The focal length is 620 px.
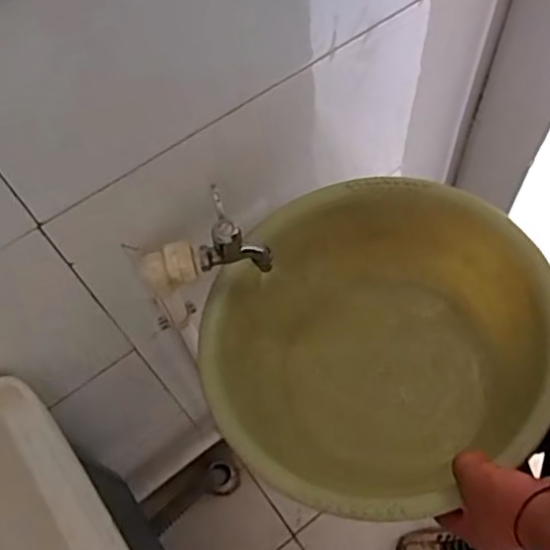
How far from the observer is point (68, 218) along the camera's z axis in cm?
55.1

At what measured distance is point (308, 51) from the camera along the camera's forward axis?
58.3 cm

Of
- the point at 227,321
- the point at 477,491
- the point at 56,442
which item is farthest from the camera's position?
the point at 227,321

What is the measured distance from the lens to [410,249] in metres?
0.754

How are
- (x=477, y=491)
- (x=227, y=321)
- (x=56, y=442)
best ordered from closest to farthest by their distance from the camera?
(x=477, y=491), (x=56, y=442), (x=227, y=321)

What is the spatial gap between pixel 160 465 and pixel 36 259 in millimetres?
683

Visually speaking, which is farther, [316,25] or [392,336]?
[392,336]

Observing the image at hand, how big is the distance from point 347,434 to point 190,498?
58.7cm

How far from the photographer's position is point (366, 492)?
669mm

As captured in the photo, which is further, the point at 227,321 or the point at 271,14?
the point at 227,321

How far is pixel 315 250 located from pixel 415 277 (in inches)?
4.96

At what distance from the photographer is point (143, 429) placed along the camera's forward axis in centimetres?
112.0

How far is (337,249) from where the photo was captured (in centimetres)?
75.5

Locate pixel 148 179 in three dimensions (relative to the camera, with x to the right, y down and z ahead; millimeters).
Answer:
(-116, -88, 574)

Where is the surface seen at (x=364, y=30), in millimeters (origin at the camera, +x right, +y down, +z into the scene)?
(88, -240, 605)

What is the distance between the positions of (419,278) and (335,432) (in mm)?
209

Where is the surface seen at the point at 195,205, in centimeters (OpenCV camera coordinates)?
(-8.2, -7.2, 64.1)

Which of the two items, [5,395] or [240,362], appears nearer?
[5,395]

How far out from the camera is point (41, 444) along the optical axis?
24.28 inches

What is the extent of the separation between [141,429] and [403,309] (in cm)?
58.6

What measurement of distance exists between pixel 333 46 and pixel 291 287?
0.921 feet

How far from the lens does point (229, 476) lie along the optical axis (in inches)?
50.20

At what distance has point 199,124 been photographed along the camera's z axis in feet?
1.847
